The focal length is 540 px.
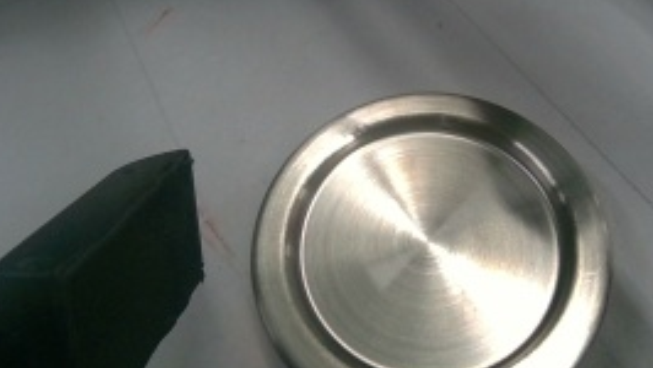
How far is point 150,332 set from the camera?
0.078 meters

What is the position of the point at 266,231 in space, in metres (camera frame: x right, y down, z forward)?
(-0.012, 0.010, 0.115)

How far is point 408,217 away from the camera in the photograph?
110mm

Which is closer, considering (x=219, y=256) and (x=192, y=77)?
(x=219, y=256)

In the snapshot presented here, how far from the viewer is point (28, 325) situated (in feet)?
0.203

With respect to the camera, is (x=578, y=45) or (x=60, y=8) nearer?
(x=578, y=45)

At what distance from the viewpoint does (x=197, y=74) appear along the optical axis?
0.531 feet

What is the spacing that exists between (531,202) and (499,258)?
1.4 cm

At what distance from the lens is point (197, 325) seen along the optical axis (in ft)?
0.416

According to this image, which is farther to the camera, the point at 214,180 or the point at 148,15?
the point at 148,15

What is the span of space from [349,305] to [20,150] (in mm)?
111

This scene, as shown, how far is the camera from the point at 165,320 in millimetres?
82

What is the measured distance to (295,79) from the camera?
155mm

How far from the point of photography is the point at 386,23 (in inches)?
6.27

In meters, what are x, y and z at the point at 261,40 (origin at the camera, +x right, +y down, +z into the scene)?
(-0.020, -0.044, 0.164)

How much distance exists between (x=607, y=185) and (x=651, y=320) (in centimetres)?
3.2

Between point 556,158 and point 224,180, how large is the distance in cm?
8.3

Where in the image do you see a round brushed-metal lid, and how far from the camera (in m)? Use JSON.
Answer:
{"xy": [430, 258], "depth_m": 0.106}
